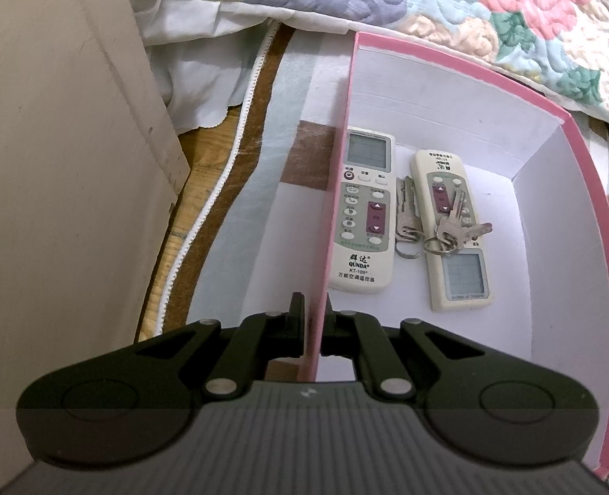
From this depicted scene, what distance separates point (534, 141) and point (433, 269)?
0.162m

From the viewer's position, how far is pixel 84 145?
113 mm

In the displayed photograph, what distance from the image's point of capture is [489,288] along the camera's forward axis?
0.674 feet

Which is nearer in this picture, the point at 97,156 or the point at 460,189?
the point at 97,156

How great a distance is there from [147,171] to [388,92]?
0.624 feet

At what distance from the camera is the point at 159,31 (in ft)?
0.480

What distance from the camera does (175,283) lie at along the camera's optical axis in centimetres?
20.4

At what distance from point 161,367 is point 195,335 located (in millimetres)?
17

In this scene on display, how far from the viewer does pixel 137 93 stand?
14.3 cm

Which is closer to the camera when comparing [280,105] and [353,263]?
[353,263]

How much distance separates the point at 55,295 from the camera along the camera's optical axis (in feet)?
0.358

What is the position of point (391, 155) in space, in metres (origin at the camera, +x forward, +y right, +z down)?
(0.242, 0.074, -0.078)

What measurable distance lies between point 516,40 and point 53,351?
1.380ft

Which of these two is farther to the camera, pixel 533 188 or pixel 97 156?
pixel 533 188

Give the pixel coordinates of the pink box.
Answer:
(335,207)

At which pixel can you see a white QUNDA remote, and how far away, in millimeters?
[366, 211], 221 millimeters

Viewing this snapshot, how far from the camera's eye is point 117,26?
4.06 inches

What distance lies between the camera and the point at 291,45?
0.227m

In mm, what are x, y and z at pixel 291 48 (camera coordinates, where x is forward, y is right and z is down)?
(228, -11, -177)
